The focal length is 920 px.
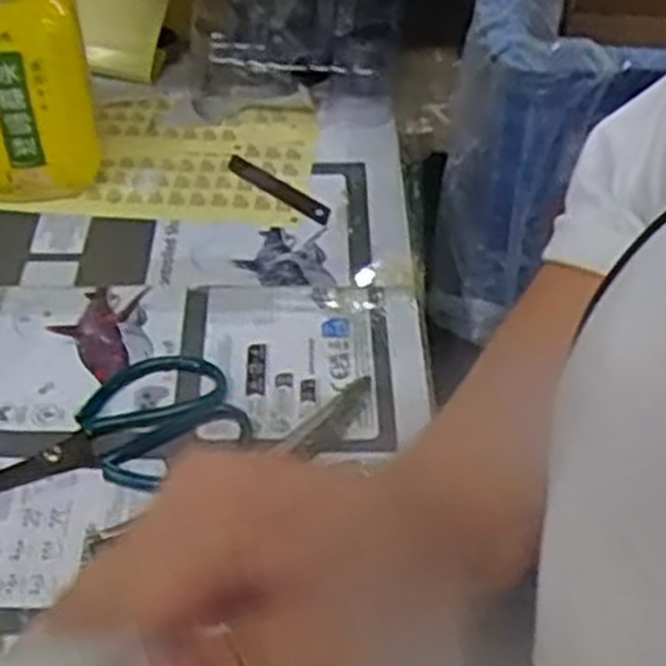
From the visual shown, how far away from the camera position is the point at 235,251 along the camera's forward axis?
0.608 meters

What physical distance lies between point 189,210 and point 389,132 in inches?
6.66

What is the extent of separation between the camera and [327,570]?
0.185 metres

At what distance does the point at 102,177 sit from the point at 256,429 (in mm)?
259

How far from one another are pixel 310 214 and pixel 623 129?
311mm

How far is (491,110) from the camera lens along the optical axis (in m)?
0.614

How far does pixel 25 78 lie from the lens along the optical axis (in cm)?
57.0

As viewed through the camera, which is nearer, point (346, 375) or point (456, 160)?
point (346, 375)

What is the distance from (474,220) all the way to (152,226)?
0.773ft

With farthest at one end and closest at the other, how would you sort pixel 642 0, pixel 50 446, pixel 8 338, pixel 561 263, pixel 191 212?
pixel 642 0, pixel 191 212, pixel 8 338, pixel 50 446, pixel 561 263

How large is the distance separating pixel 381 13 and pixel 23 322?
0.341 metres

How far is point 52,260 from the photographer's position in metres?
0.600

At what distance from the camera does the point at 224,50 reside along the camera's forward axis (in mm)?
682

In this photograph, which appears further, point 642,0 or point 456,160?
point 642,0

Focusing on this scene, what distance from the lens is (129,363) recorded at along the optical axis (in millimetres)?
541

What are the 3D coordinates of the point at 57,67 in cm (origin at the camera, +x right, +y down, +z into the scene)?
(-17.3, -16.5, 57.2)

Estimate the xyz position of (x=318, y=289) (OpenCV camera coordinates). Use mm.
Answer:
(-10, -27, 585)

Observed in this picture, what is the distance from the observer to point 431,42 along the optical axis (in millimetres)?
771

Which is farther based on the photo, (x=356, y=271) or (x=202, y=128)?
(x=202, y=128)

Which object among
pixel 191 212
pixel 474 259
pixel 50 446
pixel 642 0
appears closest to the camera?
pixel 50 446

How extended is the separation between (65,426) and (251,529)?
34.8 centimetres

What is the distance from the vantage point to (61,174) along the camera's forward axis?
24.55 inches

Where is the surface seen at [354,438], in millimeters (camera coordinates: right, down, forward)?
(11, 58, 504)
